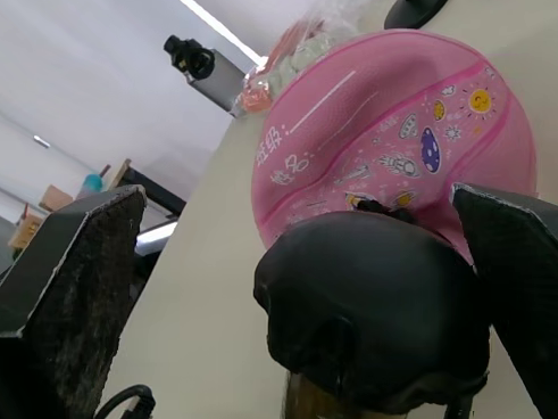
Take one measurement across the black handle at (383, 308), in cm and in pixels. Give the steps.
Actual size: about 3.8 cm
Endpoints: (267, 339), (480, 284)
Size in the image = sqrt((480 - 267)^2 + (339 - 284)^2) = 220 px
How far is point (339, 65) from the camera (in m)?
0.25
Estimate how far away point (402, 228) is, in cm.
8.1
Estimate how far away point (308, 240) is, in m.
0.08
